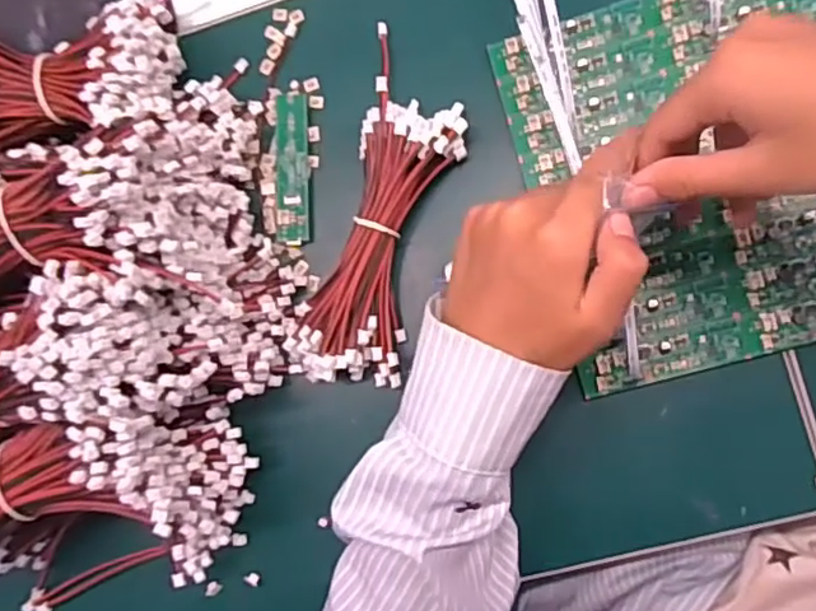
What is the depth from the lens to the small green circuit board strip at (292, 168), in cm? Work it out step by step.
Opposite edges: (289, 91), (293, 246)
Physical span parallel to the image plane ≈ 8.9 cm
Span in pixels = √((293 - 289)² + (246 - 91)²) = 155 px
Focal length ≈ 730 px
Distance = focal length × physical span / span in pixels = 730 × 8.9 / 155 = 41.9 cm
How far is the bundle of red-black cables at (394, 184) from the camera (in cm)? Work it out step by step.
Opposite edges: (387, 29), (297, 361)
Physical span parallel to the image plane ≈ 18.5 cm
Span in pixels = √((387 - 297)² + (361 - 29)²) = 344 px
Distance = focal length × physical span / span in pixels = 730 × 18.5 / 344 = 39.3 cm
